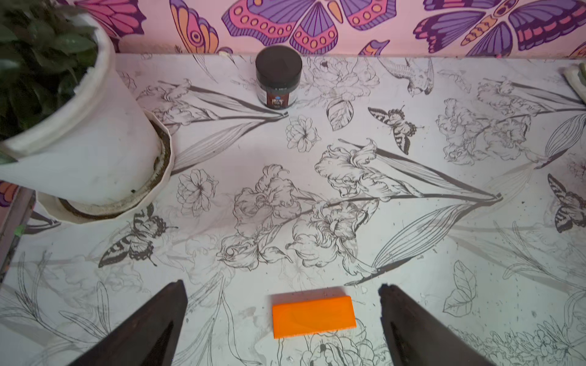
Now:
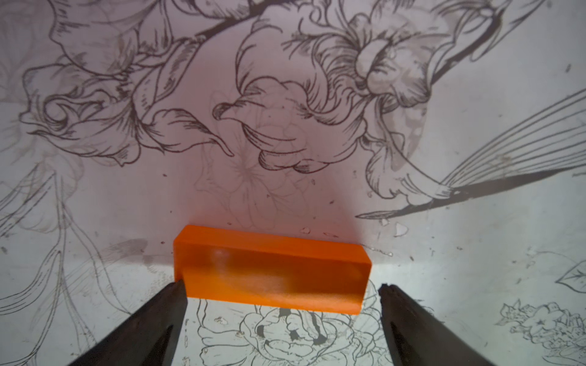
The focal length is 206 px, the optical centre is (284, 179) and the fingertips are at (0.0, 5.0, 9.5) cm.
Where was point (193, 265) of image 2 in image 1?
[279, 315]
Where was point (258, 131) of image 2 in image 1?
[301, 252]
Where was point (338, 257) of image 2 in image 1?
[340, 301]
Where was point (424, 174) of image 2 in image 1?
[364, 263]
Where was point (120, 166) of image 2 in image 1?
[249, 270]
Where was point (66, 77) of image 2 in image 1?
[236, 239]
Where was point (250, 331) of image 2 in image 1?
[306, 365]
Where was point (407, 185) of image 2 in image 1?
[359, 269]
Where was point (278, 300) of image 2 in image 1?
[320, 327]
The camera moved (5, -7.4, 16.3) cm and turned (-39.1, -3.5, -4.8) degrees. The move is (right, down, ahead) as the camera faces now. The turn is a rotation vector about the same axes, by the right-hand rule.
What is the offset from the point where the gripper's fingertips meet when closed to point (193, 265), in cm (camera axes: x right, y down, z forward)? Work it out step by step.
Same point in image 1: (279, 315)
Lens distortion: small, but non-square pixels can throw off triangulation
Estimated depth ~ 9.4 cm
Right of the camera ~ -4.2 cm
Down from the camera ~ 3.7 cm
From the fingertips = (right, down, depth) - fingertips = (-4.2, 3.7, 9.4) - (0.0, 5.0, 9.5) = (-4.2, -1.3, -0.1) cm
Is that point where the fingertips would close? maybe
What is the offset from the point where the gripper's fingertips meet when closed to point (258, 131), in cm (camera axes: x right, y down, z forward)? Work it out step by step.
Same point in image 1: (301, 252)
Lens distortion: small
Without the rotation = (301, 252) rotated by (39.1, 3.5, 4.8) degrees = (314, 108)
Parallax in x = 314 - 258 = 56 px
Pixels from centre = 314 - 284 = 30 px
Depth = (focal length * move right - pixels from centre * move ahead) / parallax = (206 * 5 - 30 * 16.3) / 56 = (1030 - 489) / 56 = 541 / 56 = 9.7 cm
Right of the camera ~ -1.2 cm
Down from the camera ~ -2.1 cm
From the fingertips = (right, down, depth) - fingertips = (-1.2, -2.1, 9.7) - (0.0, 5.0, 9.5) = (-1.2, -7.1, 0.2) cm
Is that point where the fingertips would close? no
